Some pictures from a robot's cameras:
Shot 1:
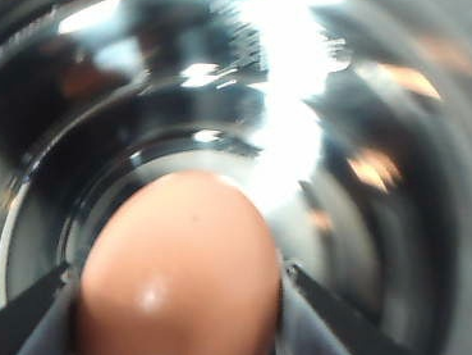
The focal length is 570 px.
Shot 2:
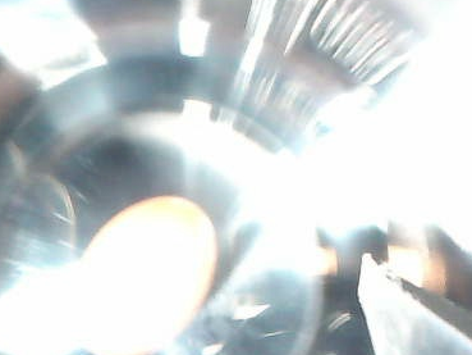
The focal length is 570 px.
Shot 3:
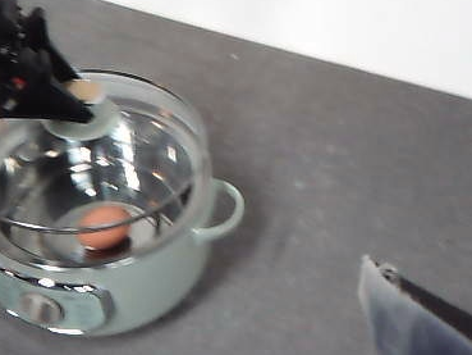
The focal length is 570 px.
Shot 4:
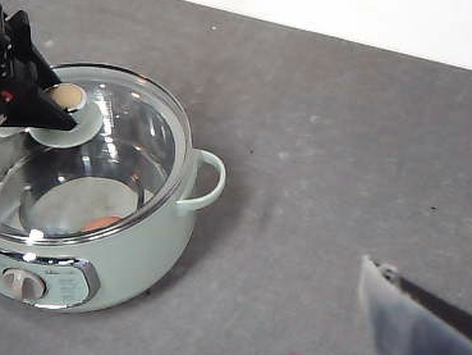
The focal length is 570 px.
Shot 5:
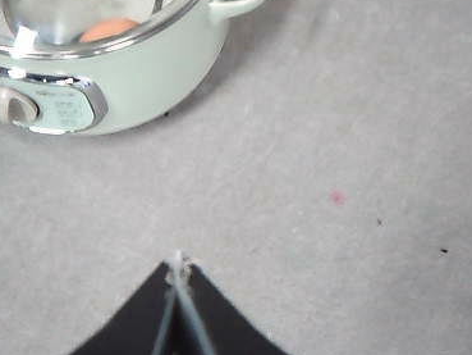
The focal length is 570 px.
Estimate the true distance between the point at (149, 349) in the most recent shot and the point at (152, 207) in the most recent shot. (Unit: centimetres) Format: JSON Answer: {"estimate_cm": 37.7}
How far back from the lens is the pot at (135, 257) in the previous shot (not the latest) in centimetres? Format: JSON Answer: {"estimate_cm": 52.3}
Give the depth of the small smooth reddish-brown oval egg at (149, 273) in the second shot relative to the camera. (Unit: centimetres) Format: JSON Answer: {"estimate_cm": 25.6}
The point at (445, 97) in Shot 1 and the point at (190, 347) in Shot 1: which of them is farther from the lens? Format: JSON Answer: {"estimate": "point at (445, 97) in Shot 1"}
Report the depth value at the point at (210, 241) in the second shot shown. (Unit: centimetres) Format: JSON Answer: {"estimate_cm": 26.0}
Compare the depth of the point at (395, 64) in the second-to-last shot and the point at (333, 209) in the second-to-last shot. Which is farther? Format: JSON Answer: {"estimate": "point at (395, 64) in the second-to-last shot"}
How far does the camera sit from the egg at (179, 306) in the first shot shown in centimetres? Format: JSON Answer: {"estimate_cm": 10.4}
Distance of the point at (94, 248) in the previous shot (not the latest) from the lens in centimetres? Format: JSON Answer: {"estimate_cm": 48.6}
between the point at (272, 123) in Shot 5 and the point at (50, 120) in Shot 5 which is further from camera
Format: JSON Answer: {"estimate": "point at (272, 123) in Shot 5"}
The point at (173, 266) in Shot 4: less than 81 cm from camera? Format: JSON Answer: {"estimate": true}
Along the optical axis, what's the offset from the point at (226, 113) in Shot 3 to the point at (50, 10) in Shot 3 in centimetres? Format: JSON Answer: {"estimate_cm": 15.9}
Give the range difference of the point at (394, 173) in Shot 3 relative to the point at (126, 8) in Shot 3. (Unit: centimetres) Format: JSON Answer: {"estimate_cm": -23.8}
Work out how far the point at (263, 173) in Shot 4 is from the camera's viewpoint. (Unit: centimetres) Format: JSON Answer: {"estimate_cm": 71.7}
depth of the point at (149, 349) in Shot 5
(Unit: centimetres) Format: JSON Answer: {"estimate_cm": 8.9}
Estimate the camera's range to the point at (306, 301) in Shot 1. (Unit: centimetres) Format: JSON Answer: {"estimate_cm": 11.1}
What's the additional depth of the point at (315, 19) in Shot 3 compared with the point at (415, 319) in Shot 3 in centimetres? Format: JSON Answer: {"estimate_cm": 78.5}
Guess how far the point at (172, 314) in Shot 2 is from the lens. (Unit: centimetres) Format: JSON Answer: {"estimate_cm": 25.4}
